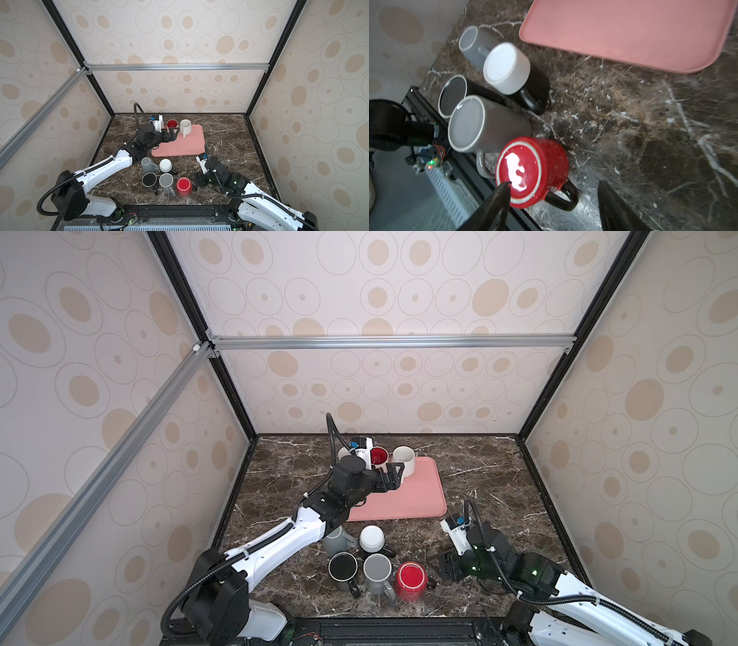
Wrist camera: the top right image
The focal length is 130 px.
In this wrist-cam shot, is the red mug @ (529, 171) on the left or the right side of the fingers? Tell me briefly.
Left!
In this wrist-cam shot, is the grey mug @ (480, 123) on the left or the right side of the fingers? Tell me briefly.
Left!
In this wrist-cam shot, is the black mug @ (452, 95) on the left or the right side of the fingers? Tell me briefly.
Left!
In this wrist-cam shot, is the white-based mug @ (506, 67) on the left or the right side of the fingers? Tell me briefly.
Left!
Homework: in the wrist camera image, how far above or below the gripper axis is the white-based mug @ (506, 67)? No need to be exact. Tell me briefly.
0.06 metres up in the tool frame.
What is the projected distance from the fingertips to the red mug @ (529, 171) along the approach direction? No need to be exact. Tell me briefly.
Around 0.05 metres forward.
what depth is the grey mug @ (480, 123) at
No need to be exact. Tell me briefly.
Maybe 0.17 metres.
How far is the white-based mug @ (506, 67) beyond where the jaws currently end, along the gripper axis? No need to be exact. Tell me briefly.
0.14 metres more.
